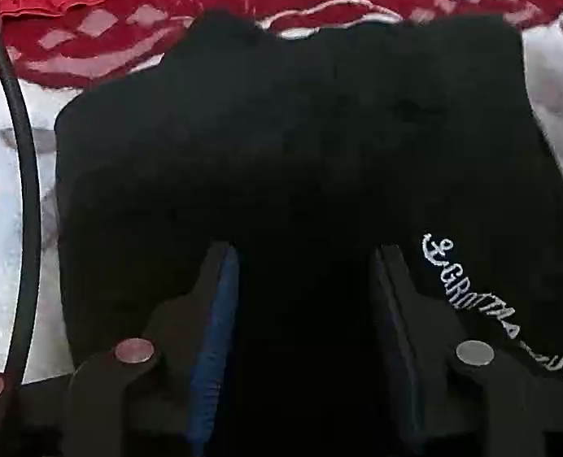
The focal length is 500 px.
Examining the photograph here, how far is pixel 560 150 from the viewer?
23.6cm

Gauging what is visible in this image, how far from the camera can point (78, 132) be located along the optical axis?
169 mm

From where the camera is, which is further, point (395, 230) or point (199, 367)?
point (395, 230)

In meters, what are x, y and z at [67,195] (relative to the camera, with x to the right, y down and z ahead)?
(-0.068, -0.009, 0.151)

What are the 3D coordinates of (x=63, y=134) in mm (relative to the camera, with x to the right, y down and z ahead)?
(-81, -32, 172)

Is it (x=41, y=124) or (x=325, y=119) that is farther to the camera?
(x=41, y=124)

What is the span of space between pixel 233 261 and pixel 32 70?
187 mm

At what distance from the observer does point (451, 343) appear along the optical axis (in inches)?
3.40

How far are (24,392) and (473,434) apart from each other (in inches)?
2.94

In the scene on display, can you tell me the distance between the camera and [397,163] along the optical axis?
0.503 feet

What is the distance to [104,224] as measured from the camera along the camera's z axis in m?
0.14

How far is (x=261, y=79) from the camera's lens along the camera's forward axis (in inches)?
6.66

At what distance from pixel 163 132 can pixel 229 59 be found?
0.04 m

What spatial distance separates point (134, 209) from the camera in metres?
0.14

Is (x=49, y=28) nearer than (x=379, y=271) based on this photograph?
No

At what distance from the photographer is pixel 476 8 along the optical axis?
31.4cm

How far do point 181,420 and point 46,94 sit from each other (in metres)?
0.20
